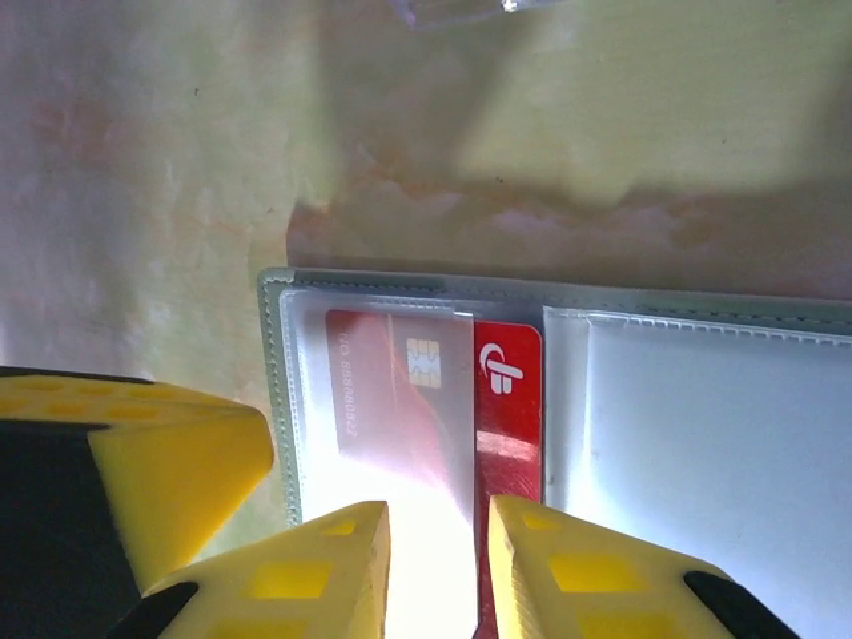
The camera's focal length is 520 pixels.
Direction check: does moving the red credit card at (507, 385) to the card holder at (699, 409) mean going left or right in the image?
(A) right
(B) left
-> A
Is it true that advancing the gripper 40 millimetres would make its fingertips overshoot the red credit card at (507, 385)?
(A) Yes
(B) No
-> A
